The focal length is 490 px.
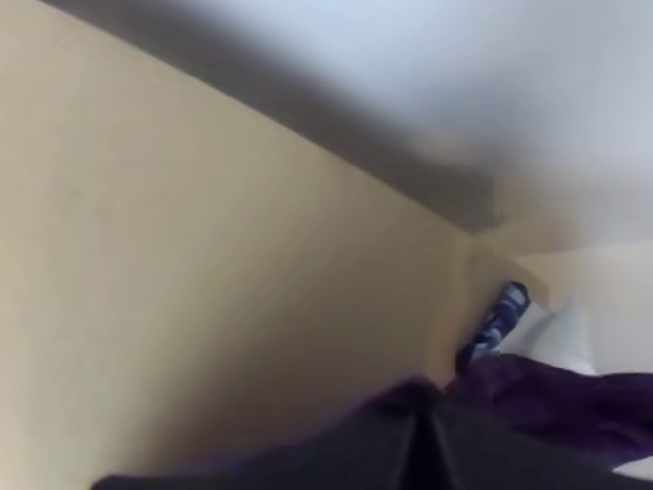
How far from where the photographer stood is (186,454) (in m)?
0.37

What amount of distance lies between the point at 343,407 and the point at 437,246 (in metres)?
0.28

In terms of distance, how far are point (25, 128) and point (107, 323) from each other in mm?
169

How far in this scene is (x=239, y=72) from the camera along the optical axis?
67.6cm

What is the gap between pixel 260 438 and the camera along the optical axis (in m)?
0.42

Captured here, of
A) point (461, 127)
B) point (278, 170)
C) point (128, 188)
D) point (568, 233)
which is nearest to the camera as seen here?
point (128, 188)

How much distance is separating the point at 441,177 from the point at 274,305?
54.5 centimetres

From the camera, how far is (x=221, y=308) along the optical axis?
426mm

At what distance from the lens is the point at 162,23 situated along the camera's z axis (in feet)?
1.92

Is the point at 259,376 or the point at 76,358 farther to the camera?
the point at 259,376

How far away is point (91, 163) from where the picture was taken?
1.190 feet

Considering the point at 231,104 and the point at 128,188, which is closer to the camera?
the point at 128,188

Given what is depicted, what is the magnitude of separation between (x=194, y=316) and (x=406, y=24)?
0.41 meters

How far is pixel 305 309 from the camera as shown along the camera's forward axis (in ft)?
1.61

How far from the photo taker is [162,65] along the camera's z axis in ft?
1.37

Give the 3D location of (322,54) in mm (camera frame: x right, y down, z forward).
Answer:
(-13, -256, 619)

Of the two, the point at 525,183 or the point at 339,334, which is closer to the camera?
the point at 339,334

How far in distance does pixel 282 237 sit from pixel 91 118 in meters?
0.22

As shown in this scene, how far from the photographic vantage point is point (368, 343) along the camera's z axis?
54.3cm

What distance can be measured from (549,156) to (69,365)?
0.76 metres

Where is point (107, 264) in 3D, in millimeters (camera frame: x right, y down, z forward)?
(-177, 12, 361)

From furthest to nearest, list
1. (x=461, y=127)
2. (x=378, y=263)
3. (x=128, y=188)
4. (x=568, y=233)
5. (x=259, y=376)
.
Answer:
(x=568, y=233) → (x=461, y=127) → (x=378, y=263) → (x=259, y=376) → (x=128, y=188)

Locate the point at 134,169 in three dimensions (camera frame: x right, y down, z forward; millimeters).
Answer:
(-166, -66, 389)
